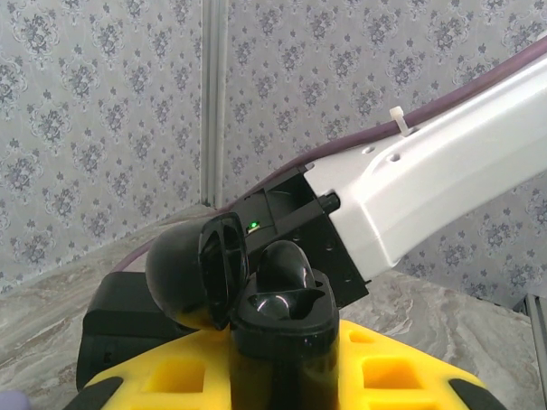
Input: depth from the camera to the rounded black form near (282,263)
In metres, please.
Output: 0.078m.
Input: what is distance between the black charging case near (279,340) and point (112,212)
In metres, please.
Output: 0.716m.
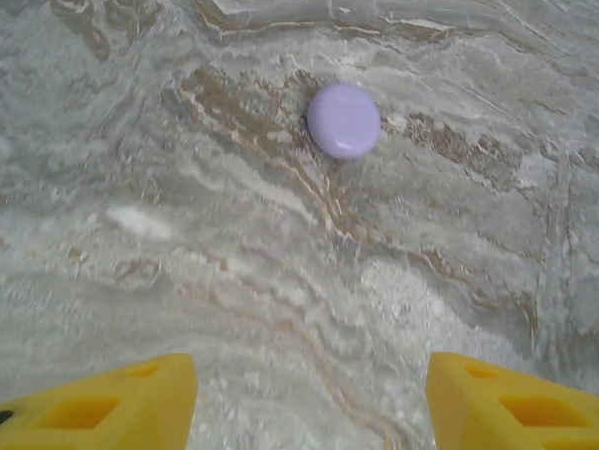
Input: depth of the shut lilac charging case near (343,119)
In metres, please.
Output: 0.242m.
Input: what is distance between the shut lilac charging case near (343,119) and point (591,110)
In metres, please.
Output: 0.303m.
